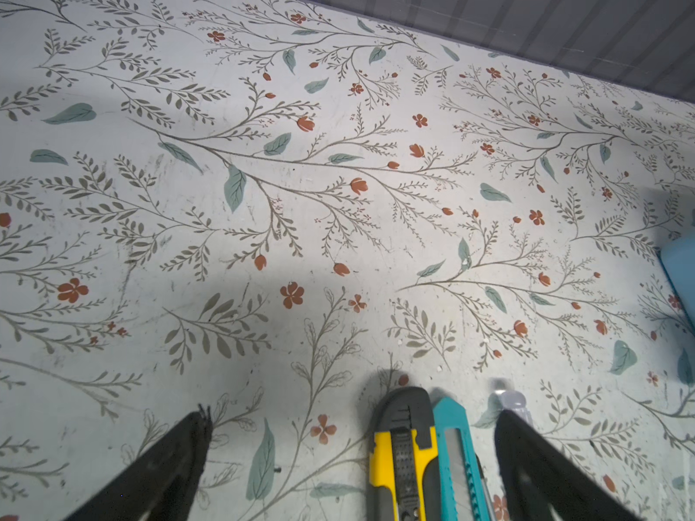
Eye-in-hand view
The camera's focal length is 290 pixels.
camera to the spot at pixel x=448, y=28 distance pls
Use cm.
40.0 centimetres
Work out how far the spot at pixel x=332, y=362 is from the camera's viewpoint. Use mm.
189 millimetres
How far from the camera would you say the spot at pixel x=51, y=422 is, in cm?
15.1 centimetres
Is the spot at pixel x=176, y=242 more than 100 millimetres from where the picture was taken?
Yes
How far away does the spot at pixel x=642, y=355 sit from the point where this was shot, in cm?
23.7 centimetres
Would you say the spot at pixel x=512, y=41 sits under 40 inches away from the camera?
Yes
